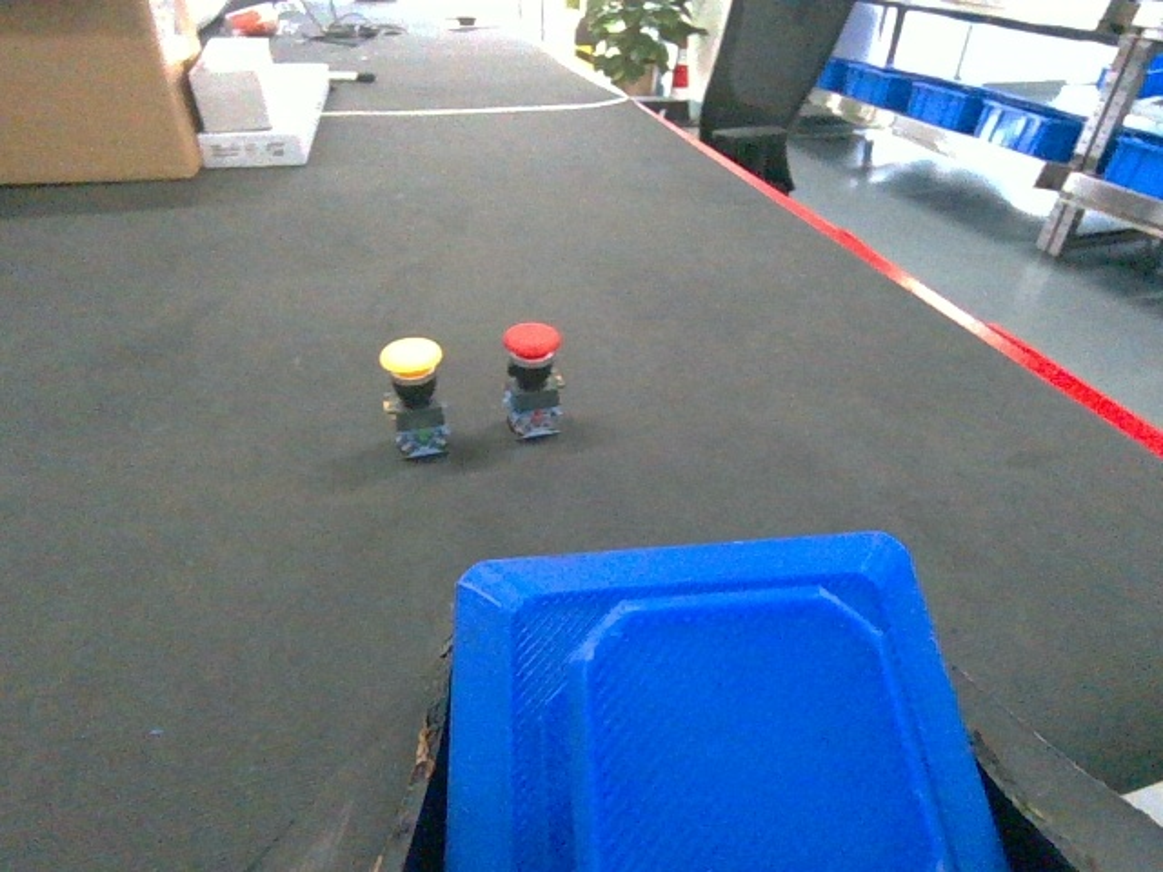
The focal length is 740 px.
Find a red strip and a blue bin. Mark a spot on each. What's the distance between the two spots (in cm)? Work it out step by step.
Red strip: at (991, 335), depth ≈ 69.9 cm
Blue bin: at (700, 707), depth ≈ 6.6 cm
Offset across the image ≈ 39.2 cm
Depth offset = 69.9 - 6.6 = 63.3 cm
Distance = √(offset across the image² + depth offset²) = √(39.2² + 63.3²) = 74.5 cm
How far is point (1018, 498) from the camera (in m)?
0.501
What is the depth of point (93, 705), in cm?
35.0
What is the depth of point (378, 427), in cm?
53.6
